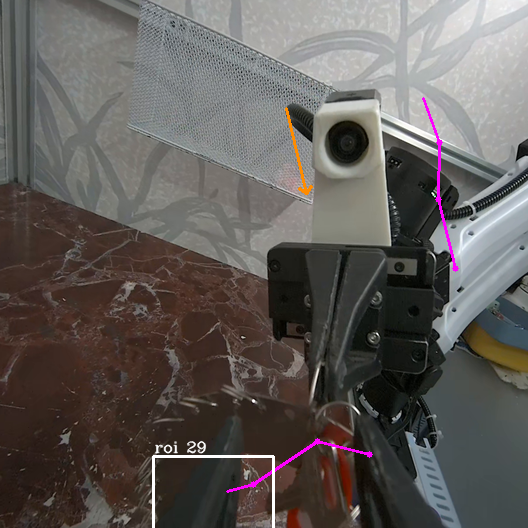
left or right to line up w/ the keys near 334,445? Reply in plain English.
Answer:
The lateral correction needed for the keys near 334,445 is to the right.
